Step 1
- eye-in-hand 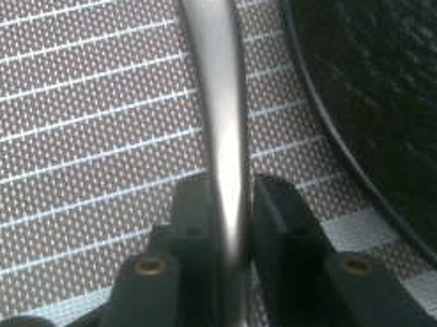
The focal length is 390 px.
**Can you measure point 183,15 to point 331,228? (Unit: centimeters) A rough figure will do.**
approximately 8 cm

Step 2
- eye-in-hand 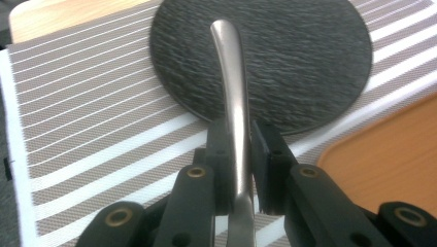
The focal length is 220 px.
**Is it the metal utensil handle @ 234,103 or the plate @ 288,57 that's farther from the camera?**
the plate

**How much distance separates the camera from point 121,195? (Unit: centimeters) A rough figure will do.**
approximately 17 cm

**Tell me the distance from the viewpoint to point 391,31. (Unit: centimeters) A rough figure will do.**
approximately 24 cm

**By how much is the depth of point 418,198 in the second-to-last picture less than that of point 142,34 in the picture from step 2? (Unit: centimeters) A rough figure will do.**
14 cm

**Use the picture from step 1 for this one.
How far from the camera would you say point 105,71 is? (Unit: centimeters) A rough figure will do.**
approximately 12 cm

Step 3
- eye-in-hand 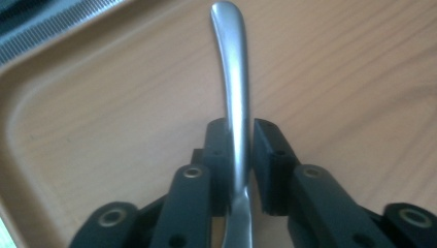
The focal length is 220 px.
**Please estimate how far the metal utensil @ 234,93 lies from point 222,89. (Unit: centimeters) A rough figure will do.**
approximately 1 cm

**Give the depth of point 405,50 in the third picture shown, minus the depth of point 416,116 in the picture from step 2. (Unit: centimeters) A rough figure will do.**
-6 cm

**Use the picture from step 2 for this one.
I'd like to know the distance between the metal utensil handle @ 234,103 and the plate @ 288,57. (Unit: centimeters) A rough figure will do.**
approximately 15 cm

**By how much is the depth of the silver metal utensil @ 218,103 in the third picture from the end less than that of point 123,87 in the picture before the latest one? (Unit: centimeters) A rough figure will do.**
11 cm

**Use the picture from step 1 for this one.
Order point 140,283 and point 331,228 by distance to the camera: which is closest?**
point 140,283

